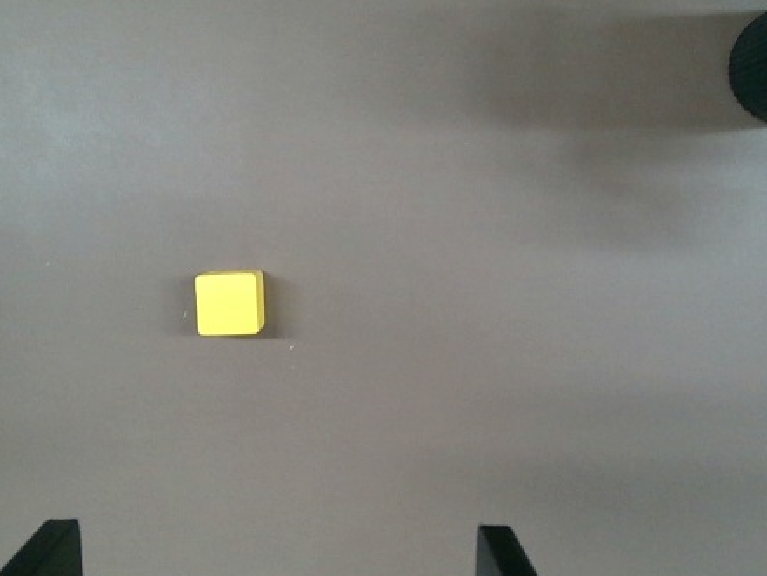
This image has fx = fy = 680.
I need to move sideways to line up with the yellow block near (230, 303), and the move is 2.6 inches left.
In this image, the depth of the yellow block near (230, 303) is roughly 21.4 inches.
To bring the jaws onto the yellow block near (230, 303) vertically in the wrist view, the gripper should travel 0.4 inches up.
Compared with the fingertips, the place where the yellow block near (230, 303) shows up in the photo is higher.
